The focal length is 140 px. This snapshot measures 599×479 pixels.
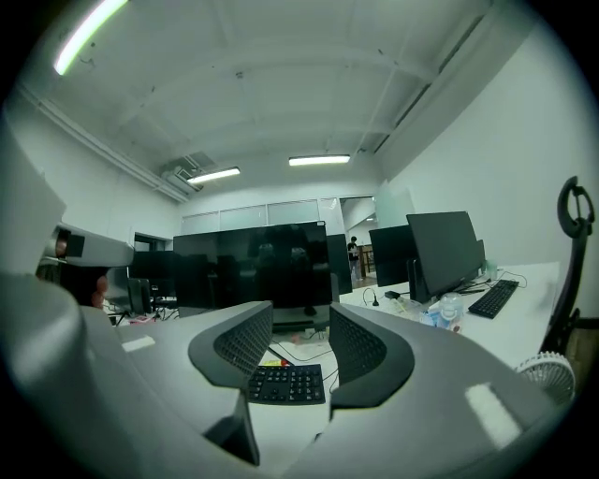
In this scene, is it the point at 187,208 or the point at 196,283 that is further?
the point at 187,208

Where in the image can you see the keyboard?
(285,382)

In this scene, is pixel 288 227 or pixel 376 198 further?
pixel 376 198

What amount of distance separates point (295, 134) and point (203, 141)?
6.227ft

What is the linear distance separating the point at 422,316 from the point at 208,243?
2.925ft

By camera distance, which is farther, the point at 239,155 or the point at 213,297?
the point at 239,155

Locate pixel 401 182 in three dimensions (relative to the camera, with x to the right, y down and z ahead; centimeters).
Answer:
(210.0, -108.0, 245.6)

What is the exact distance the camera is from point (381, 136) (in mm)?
2675

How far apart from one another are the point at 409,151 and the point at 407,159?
0.554 feet

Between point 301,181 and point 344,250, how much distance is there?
8.814 feet

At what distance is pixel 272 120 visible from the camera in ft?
7.229

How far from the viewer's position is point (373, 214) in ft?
10.576

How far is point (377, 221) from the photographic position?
3.073 meters

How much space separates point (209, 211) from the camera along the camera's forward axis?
3.064 m

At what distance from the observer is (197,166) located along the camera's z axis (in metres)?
2.648

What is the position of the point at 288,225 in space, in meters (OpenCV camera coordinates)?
(-0.040, -0.030, 0.471)

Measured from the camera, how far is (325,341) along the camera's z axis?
1.554ft

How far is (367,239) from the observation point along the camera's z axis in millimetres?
3386
